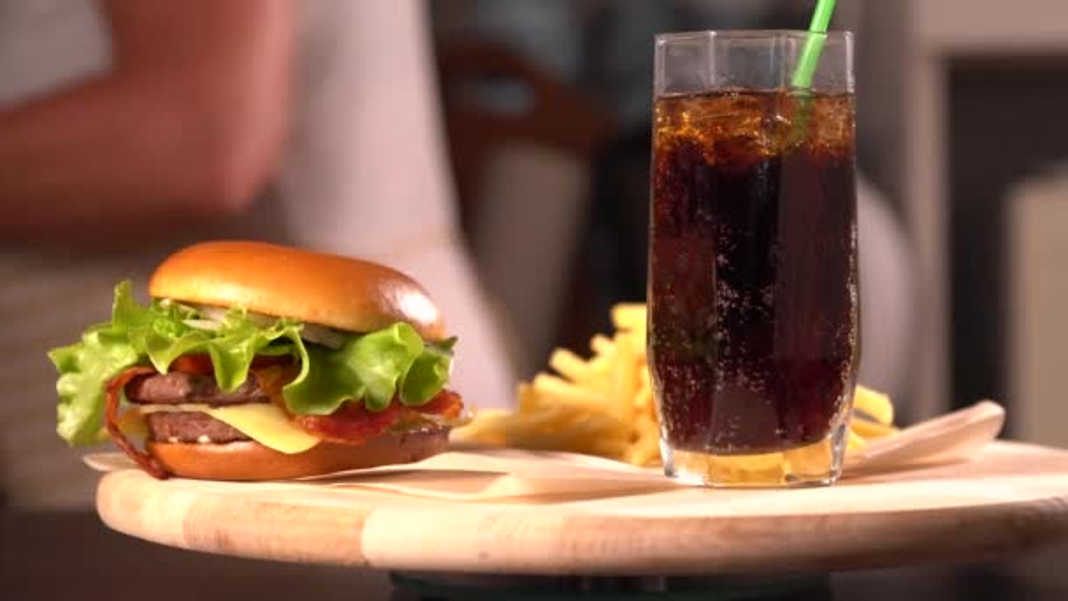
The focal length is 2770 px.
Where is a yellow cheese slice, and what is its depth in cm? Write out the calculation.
Pixel: (252, 424)
Opposite edges: (143, 406), (318, 440)
Apparent span = sqrt((318 - 143)^2 + (440 - 406)^2) = 178 px
Actual span: about 5.8 cm
Depth = focal length * actual span / apparent span = 2770 * 5.8 / 178 = 90.3 cm
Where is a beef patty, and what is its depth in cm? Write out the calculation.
Pixel: (192, 391)
Opposite edges: (127, 387), (266, 392)
Apparent span = sqrt((266 - 127)^2 + (392 - 387)^2) = 139 px
Actual span: about 4.6 cm
Depth = focal length * actual span / apparent span = 2770 * 4.6 / 139 = 91.7 cm
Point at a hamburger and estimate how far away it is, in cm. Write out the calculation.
Pixel: (264, 368)
Opposite edges: (60, 375), (450, 361)
Apparent span = sqrt((450 - 60)^2 + (375 - 361)^2) = 390 px
Actual span: about 12.8 cm
Depth = focal length * actual span / apparent span = 2770 * 12.8 / 390 = 90.9 cm
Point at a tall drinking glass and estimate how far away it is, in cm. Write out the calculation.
Pixel: (754, 257)
Opposite edges: (750, 32), (754, 485)
Apparent span = sqrt((754 - 750)^2 + (485 - 32)^2) = 453 px
Actual span: about 14.4 cm
Depth = focal length * actual span / apparent span = 2770 * 14.4 / 453 = 88.1 cm
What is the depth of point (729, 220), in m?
0.88
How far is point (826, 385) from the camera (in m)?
0.89
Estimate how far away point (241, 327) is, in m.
0.90
